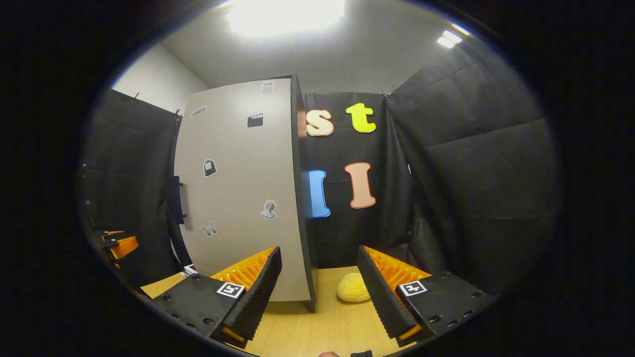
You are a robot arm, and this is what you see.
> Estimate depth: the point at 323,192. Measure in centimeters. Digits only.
78.0
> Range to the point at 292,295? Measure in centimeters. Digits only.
31.3
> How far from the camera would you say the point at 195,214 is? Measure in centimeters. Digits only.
31.5
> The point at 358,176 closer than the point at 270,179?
no
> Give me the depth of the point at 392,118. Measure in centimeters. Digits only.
78.8
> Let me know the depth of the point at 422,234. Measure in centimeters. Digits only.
59.7
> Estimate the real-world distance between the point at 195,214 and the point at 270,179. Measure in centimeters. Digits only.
23.8
